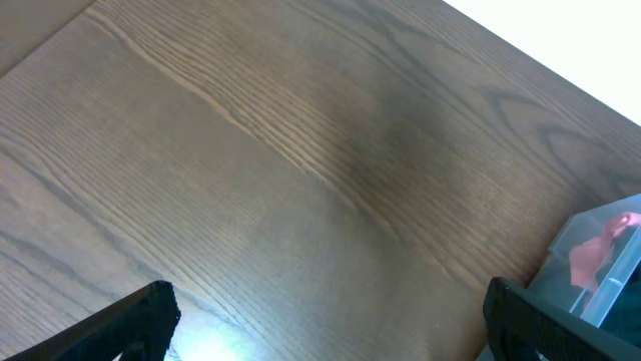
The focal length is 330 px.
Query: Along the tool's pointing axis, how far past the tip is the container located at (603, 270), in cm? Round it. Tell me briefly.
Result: Estimated 15 centimeters.
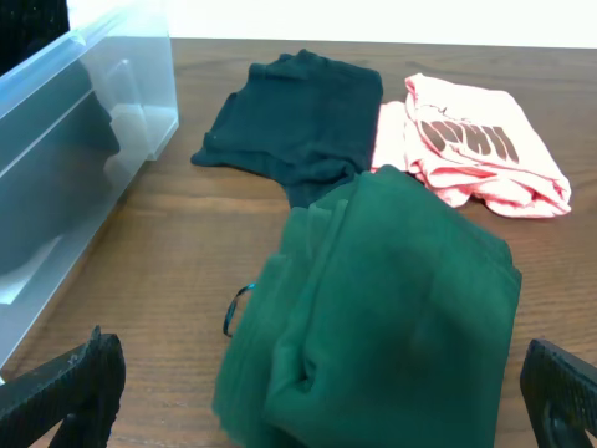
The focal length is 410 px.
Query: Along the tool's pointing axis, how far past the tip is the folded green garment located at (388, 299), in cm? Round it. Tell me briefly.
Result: Estimated 8 centimeters.
